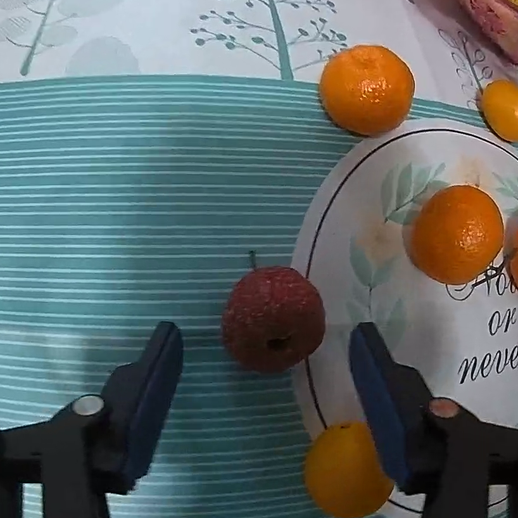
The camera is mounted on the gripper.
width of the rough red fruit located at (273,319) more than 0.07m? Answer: no
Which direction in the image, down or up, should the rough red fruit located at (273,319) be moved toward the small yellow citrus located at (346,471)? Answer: down
